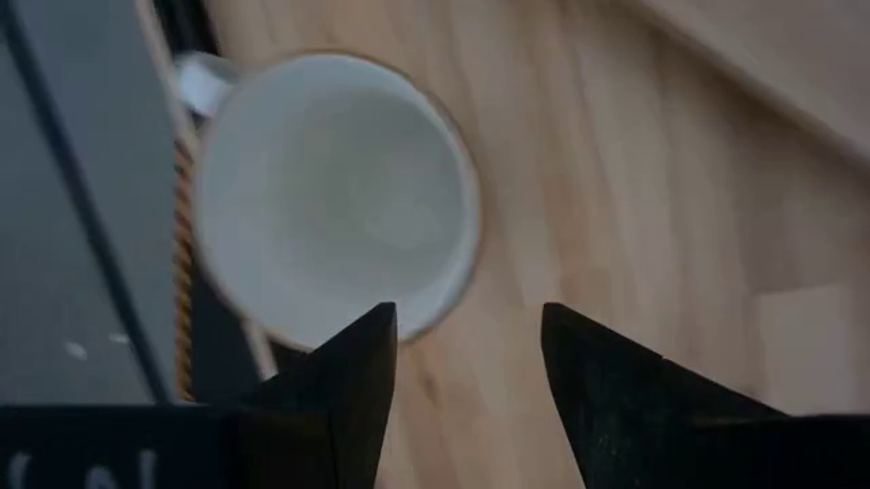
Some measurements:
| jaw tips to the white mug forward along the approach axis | 141 mm. |
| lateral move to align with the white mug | Left 67 mm. |
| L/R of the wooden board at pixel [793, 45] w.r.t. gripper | Right. |
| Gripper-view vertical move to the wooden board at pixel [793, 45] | Up. |
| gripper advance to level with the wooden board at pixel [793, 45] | 77 mm. |
